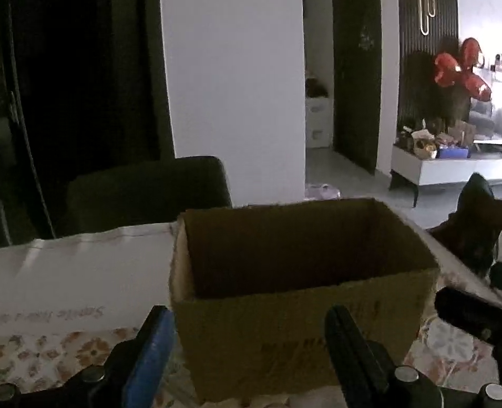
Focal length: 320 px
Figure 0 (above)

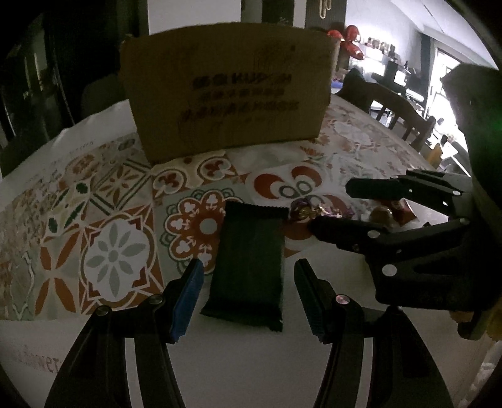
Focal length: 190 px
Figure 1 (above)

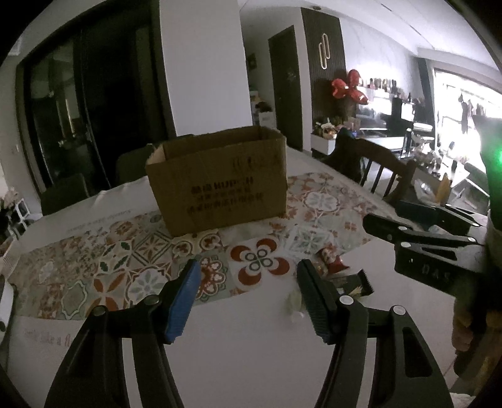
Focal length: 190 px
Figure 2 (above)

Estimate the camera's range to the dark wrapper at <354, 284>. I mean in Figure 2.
About 21.2 centimeters.
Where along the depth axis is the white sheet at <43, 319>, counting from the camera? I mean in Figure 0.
Somewhere near 39.8 centimeters.
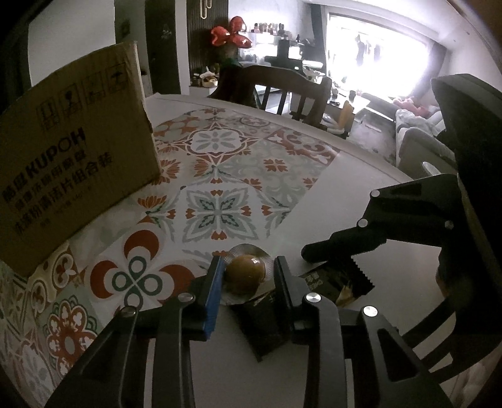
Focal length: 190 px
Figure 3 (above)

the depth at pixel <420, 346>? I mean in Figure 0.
Somewhere near 33.4 centimeters.
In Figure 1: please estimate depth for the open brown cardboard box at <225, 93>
Depth: 16.6 centimeters.
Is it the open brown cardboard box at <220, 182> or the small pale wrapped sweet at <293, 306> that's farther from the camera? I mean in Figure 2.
The open brown cardboard box is deeper.
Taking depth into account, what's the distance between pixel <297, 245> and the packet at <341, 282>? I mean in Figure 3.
It comes to 4.7 centimeters.
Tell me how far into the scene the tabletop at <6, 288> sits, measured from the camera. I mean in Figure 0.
Maybe 46.0 centimeters.
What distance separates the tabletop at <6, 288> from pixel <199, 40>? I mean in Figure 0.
Just about 112.3 centimeters.
